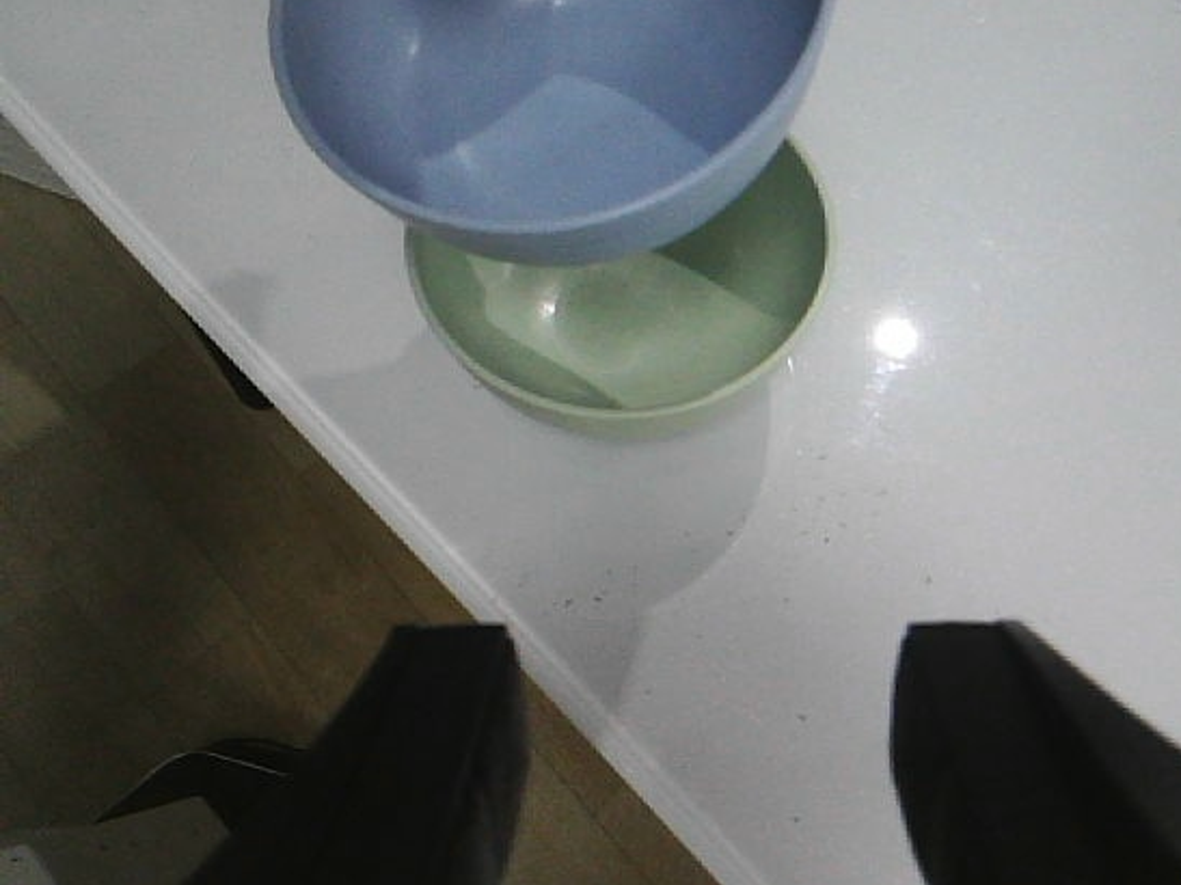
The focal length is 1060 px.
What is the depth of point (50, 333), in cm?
133.3
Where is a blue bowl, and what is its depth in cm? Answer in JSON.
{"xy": [549, 91], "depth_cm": 32.8}
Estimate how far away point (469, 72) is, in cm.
32.0
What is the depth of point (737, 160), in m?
0.241
